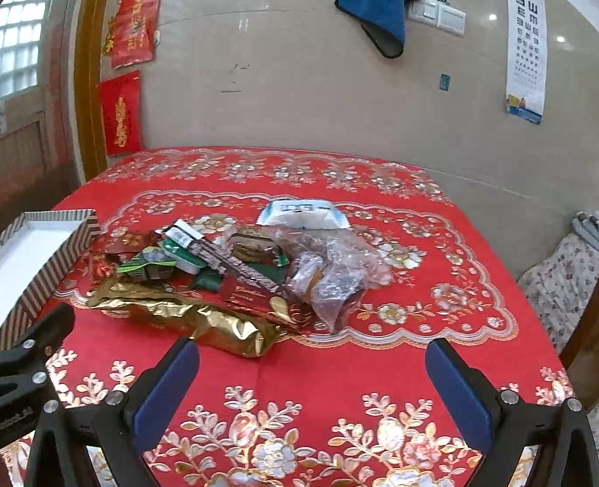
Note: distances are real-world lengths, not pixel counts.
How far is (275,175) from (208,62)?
1.310 feet

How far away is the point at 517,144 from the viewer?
23.97 inches

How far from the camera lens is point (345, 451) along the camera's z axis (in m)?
0.137

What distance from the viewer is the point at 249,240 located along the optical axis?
281 mm

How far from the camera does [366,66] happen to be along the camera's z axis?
56.1 centimetres

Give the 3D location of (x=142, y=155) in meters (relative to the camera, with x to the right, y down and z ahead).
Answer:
(-0.435, -0.249, 0.631)

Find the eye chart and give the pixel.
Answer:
(526,47)

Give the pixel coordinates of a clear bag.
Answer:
(333, 279)

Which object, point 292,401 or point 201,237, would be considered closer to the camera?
point 292,401

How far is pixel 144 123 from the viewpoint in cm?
65.1

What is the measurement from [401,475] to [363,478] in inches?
1.05

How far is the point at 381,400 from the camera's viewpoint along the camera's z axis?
0.559ft

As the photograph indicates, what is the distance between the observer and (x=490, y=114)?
57.7cm

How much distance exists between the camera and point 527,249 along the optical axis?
808 mm

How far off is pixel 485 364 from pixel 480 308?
0.257 feet

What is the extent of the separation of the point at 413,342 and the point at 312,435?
12.5 cm

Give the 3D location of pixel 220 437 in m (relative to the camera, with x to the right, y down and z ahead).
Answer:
(-0.054, 0.127, 0.140)

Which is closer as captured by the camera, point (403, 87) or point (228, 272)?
point (228, 272)

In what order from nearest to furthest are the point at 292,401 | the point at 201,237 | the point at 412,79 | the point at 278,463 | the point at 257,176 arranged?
the point at 278,463, the point at 292,401, the point at 201,237, the point at 257,176, the point at 412,79
